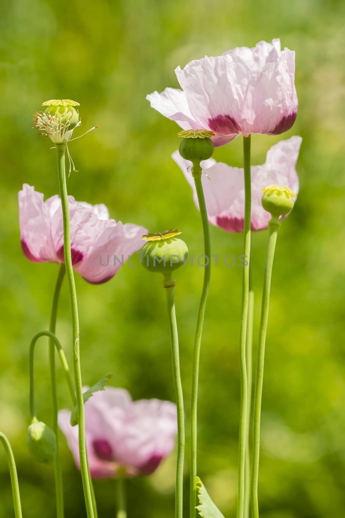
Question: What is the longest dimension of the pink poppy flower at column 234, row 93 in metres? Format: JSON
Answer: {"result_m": 0.085}

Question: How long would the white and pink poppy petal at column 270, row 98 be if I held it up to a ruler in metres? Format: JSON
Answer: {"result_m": 0.051}

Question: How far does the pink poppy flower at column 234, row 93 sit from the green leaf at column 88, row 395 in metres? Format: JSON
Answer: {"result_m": 0.198}

